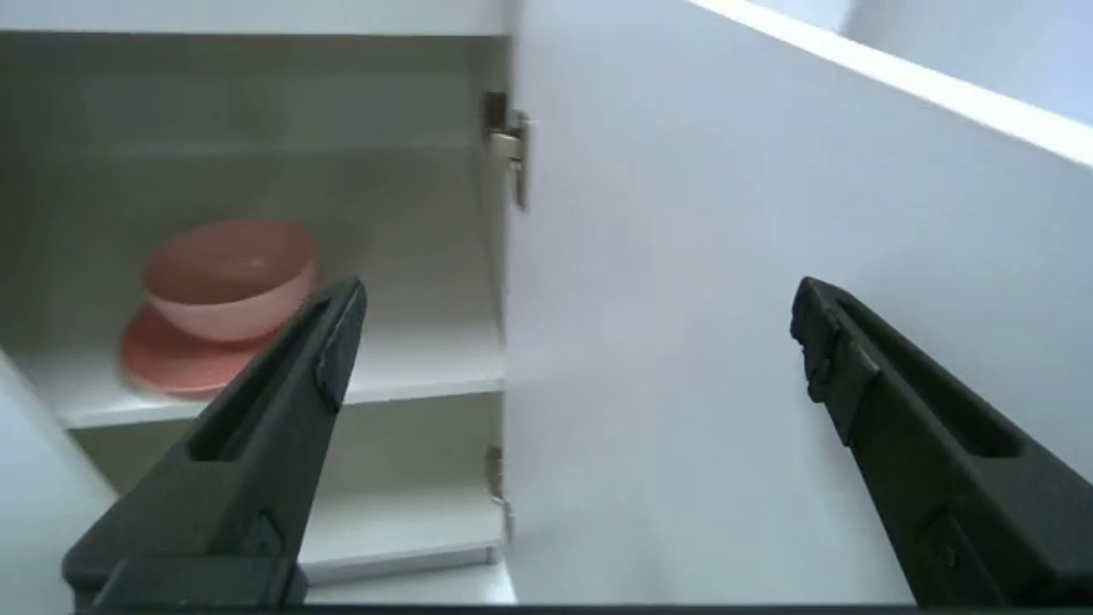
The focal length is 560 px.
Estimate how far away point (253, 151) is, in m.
0.756
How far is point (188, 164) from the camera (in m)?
0.728
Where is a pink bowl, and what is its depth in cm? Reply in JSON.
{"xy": [229, 275], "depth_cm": 53.4}
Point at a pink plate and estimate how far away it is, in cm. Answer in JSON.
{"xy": [176, 364], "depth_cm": 47.7}
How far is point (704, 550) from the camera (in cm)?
21.0
